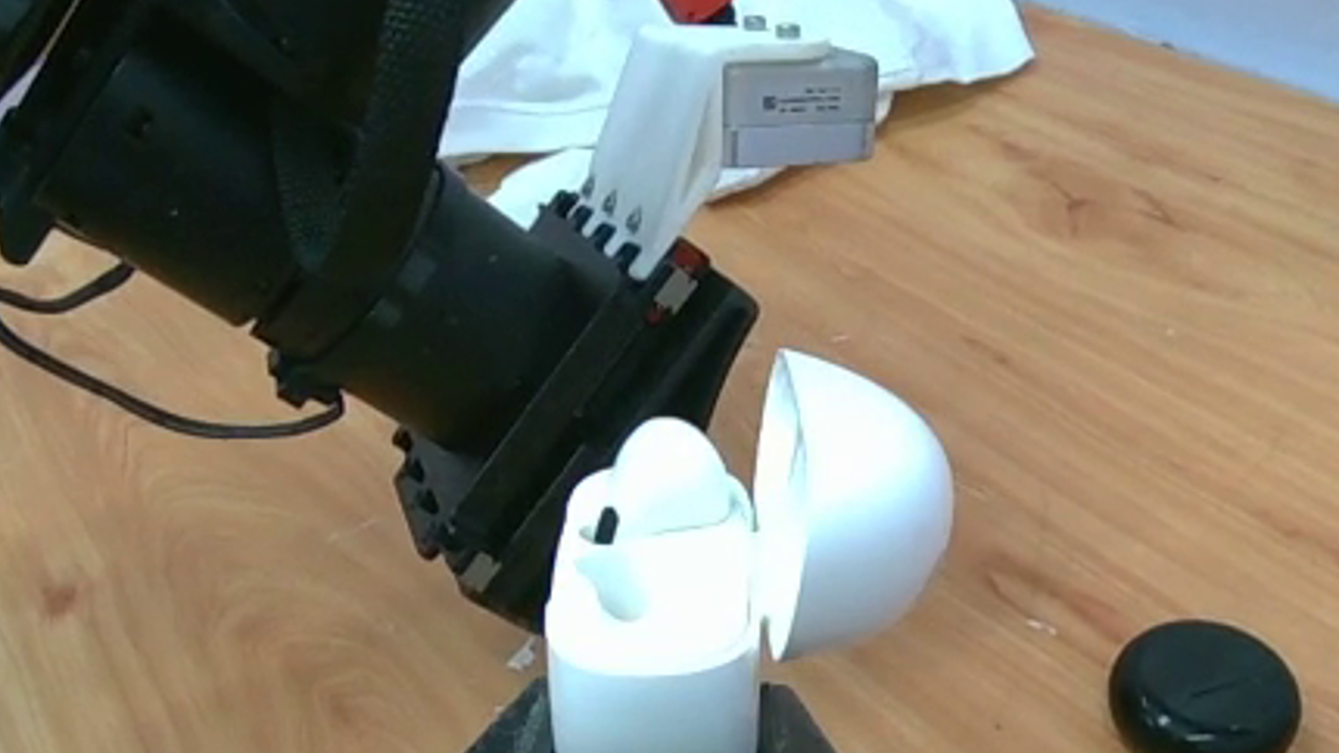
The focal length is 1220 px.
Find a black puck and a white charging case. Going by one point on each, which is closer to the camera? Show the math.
Black puck: pixel (1200, 695), depth ≈ 31.9 cm
White charging case: pixel (658, 611), depth ≈ 11.2 cm
Comparison: 11.2 < 31.9
Closer: white charging case
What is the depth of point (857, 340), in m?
0.481
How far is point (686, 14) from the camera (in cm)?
29.4
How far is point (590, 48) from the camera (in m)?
0.606
